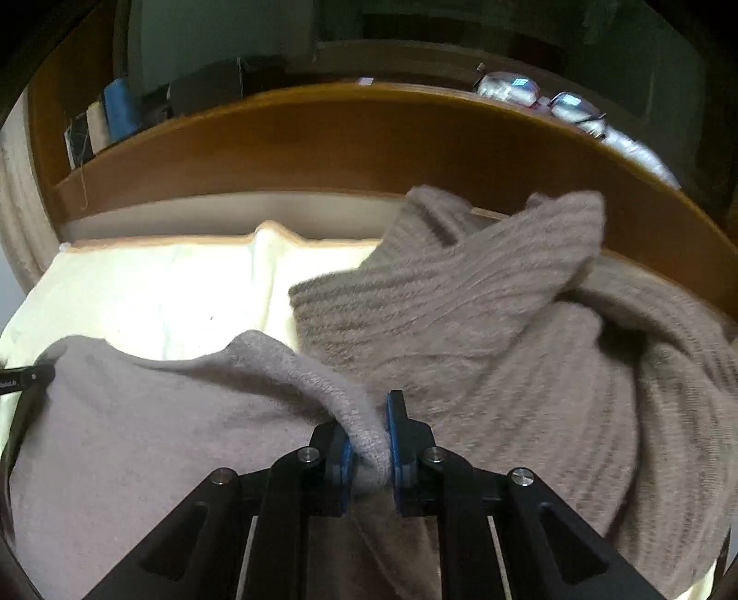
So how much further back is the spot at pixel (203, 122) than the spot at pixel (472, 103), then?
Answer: Relative to the spot at pixel (472, 103), the spot at pixel (203, 122) is further back by 4.5 cm.
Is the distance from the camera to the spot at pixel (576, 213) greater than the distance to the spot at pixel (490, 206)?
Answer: No.
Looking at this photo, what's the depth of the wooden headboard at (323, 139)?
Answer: The wooden headboard at (323, 139) has a depth from the camera of 23.4 cm.
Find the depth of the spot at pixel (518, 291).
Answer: Measured from the camera, the spot at pixel (518, 291) is 12.8 cm away.
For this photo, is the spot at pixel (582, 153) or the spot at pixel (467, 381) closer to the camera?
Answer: When the spot at pixel (582, 153) and the spot at pixel (467, 381) are compared by distance to the camera, the closer is the spot at pixel (467, 381).
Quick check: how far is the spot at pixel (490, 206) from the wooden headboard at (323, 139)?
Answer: The real-world distance between the spot at pixel (490, 206) and the wooden headboard at (323, 139) is approximately 17.8 cm.
